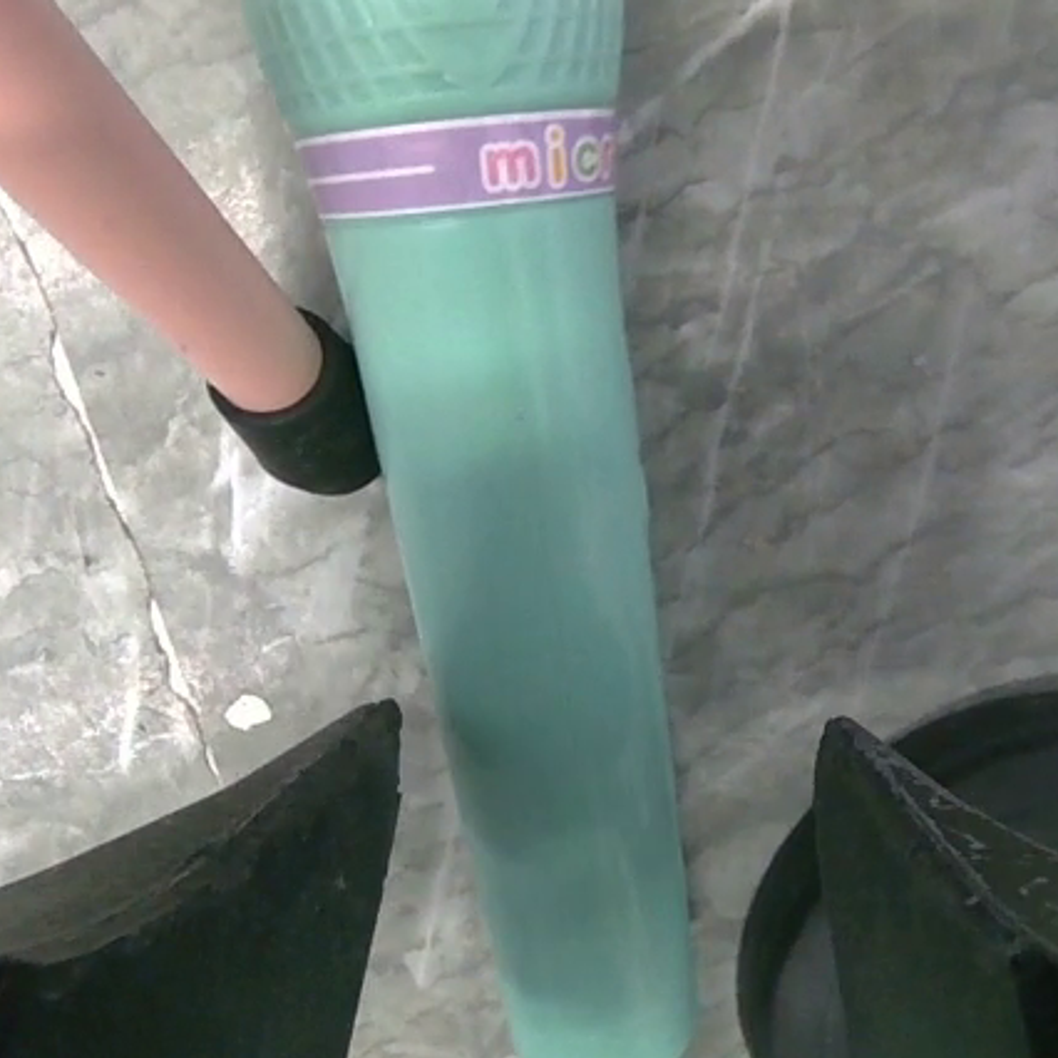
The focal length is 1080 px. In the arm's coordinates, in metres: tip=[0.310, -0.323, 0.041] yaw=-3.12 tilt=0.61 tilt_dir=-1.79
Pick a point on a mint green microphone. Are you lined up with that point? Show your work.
Mint green microphone: at (445, 93)
Where the gripper would land if it went straight down: (606, 728)
Error right in the image ≈ -0.018 m
Error up in the image ≈ 0.077 m
Image right, in the arm's axes = (cos(yaw), sin(yaw)) = (cos(-3.12), sin(-3.12)) = (-1.000, -0.022)
Image up, in the arm's axes = (-sin(yaw), cos(yaw)) = (0.022, -1.000)
Move = error right × image right + error up × image up = -0.018 × (-1.000, -0.022) + 0.077 × (0.022, -1.000) = (0.020, -0.077) m
Target = tip + move = (0.310, -0.323) + (0.020, -0.077) = (0.330, -0.400) m
Distance to move = √(0.020² + (-0.077)²) = 0.080 m
Lined up (within 0.02 m)? 0.080 ≥ 0.02, so no
